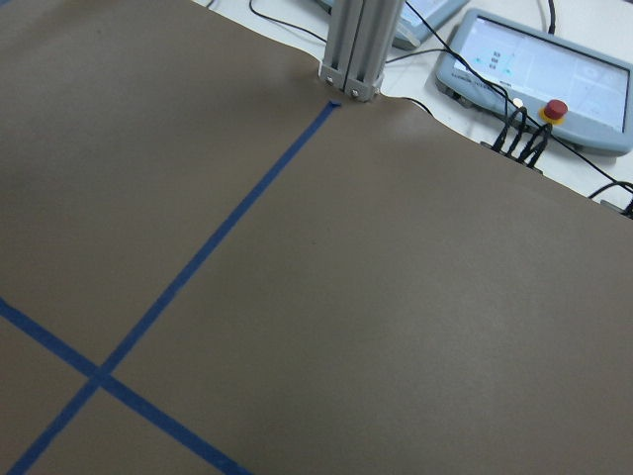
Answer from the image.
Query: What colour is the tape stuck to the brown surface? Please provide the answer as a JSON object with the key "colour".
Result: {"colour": "blue"}
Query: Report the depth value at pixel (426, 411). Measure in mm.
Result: 349
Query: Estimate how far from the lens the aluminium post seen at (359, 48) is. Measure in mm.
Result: 466
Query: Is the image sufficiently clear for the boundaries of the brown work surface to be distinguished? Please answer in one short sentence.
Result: Yes, the image is clear enough for the visible edge of the brown surface to be distinguished from the white area beyond it.
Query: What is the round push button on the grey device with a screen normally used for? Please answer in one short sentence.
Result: It is normally used to stop a machine immediately in an emergency.
